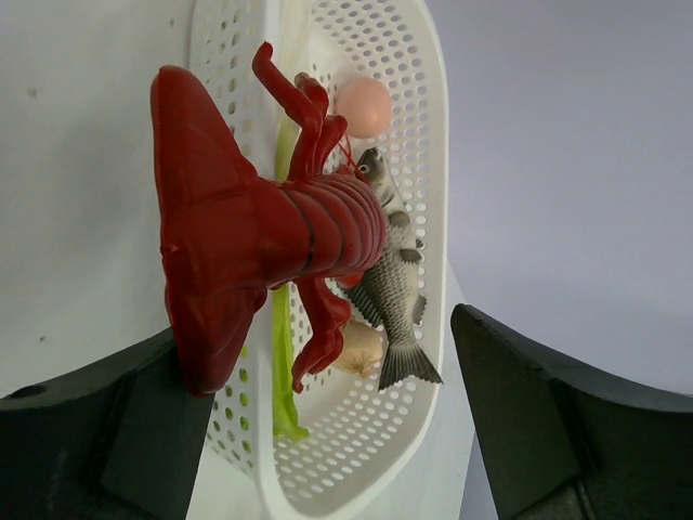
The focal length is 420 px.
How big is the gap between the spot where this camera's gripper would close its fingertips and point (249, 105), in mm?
107

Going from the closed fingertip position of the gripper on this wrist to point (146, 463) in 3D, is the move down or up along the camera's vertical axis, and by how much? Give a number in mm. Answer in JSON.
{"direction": "down", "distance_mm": 23}

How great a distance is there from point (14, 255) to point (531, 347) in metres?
0.198

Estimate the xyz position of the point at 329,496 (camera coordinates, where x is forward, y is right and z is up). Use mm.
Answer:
(245, -11, -136)

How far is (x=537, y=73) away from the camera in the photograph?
0.377 metres

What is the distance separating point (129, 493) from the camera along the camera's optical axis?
83 millimetres

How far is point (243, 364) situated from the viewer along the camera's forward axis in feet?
0.629

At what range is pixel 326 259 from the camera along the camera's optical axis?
117 mm

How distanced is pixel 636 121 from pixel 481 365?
380mm

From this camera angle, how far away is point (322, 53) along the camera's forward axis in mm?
346

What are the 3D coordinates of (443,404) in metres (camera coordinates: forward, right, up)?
(0.655, 0.148, -0.219)

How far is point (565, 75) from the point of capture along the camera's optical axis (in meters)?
0.370

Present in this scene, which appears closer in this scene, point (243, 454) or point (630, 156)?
point (243, 454)

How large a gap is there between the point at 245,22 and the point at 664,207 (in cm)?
46.8

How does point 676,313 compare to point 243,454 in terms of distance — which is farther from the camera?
point 676,313

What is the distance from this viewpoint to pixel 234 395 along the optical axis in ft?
0.651

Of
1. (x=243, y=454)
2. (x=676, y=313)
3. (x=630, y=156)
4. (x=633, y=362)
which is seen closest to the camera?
(x=243, y=454)

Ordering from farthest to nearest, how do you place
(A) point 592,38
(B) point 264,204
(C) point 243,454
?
(A) point 592,38
(C) point 243,454
(B) point 264,204

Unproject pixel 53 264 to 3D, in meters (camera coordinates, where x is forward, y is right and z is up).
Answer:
(0.185, -0.131, 0.000)

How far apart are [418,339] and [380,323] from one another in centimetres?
3.7

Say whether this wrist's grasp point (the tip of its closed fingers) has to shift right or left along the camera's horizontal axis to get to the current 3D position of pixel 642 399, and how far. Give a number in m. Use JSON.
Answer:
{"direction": "right", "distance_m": 0.051}

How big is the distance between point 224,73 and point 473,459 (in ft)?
2.893

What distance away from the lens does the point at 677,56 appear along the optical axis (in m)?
0.331

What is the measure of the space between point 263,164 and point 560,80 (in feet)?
1.055

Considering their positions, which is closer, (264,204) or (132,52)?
(264,204)

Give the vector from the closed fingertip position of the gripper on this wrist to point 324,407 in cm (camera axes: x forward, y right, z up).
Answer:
(20.6, -1.8, -10.2)

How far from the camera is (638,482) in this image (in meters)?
0.060
